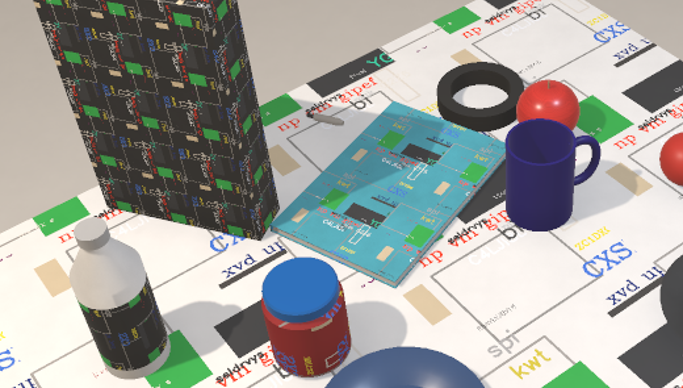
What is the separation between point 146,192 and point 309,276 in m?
0.286

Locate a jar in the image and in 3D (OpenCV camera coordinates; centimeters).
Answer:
(306,317), at (-3.2, 11.6, 103.4)

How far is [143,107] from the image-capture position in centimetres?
115.7

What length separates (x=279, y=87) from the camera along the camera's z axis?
9.745ft

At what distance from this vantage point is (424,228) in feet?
3.982

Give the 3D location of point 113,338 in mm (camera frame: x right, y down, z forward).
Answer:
(-219, 139, 1078)

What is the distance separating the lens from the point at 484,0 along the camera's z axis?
1534mm

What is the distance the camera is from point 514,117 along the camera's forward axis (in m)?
1.339

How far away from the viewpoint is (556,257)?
3.860 feet

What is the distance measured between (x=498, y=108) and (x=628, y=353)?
14.76 inches

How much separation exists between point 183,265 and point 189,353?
125 mm

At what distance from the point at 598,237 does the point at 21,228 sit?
25.97 inches

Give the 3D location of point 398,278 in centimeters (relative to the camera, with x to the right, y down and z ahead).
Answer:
(6.1, 8.9, 116.7)

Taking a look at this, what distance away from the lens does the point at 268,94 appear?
9.693ft

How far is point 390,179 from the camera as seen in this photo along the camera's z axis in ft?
4.185
